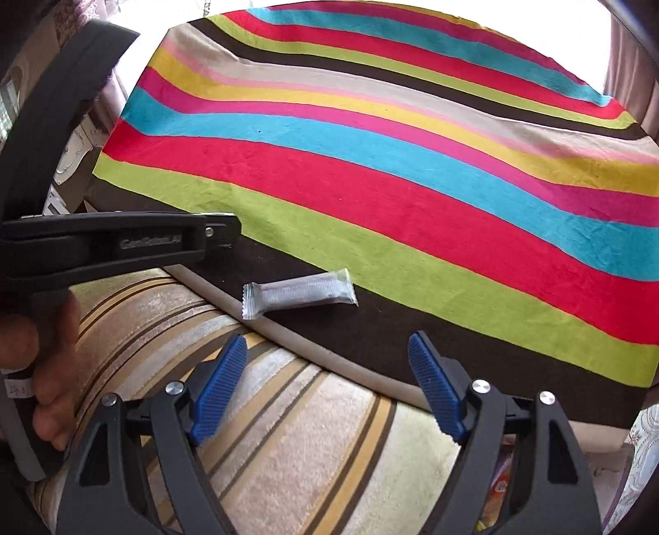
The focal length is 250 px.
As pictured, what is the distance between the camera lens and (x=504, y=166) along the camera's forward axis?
22.3 cm

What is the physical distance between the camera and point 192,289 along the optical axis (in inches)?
6.67

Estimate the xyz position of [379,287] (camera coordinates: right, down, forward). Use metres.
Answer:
(0.033, 0.011, 0.160)

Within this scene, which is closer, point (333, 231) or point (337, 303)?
point (337, 303)

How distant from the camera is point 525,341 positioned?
0.438 ft

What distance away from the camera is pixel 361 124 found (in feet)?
0.847

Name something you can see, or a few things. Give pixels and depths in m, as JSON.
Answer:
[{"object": "silver stick packet", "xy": [300, 292], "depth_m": 0.146}, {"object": "striped cushion", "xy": [288, 432], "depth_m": 0.094}]

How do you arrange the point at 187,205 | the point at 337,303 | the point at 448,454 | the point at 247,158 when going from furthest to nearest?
the point at 247,158 > the point at 187,205 > the point at 337,303 > the point at 448,454

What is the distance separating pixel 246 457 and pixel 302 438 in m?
0.026

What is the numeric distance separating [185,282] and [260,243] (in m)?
0.065

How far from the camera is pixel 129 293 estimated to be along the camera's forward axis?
13.4cm

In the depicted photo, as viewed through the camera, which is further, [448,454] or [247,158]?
[247,158]

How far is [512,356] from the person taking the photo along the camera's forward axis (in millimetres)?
130

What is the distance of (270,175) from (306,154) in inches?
1.70

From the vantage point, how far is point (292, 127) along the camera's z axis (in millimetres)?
261

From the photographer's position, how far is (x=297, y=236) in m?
0.182

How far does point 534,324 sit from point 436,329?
0.280ft

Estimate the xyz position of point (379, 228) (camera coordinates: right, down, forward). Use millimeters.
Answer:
(37, -32, 183)
